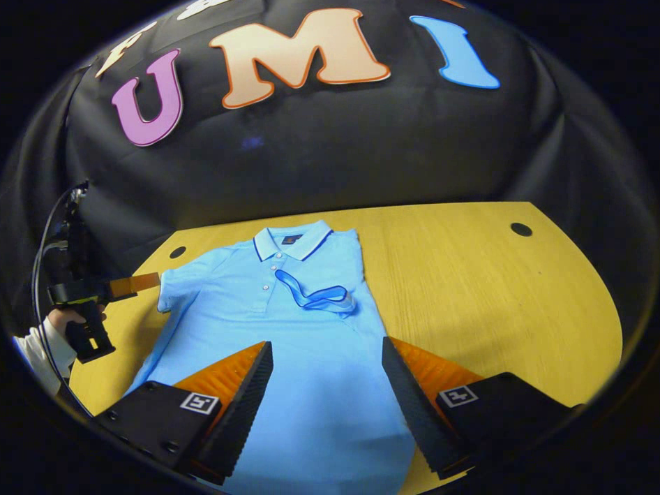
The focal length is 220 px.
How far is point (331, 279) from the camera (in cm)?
34.5
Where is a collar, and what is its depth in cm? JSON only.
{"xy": [316, 230], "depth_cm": 46.1}
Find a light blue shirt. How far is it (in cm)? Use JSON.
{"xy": [273, 290], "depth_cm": 34.6}
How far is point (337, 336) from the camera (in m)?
0.259
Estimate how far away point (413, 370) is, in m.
0.096
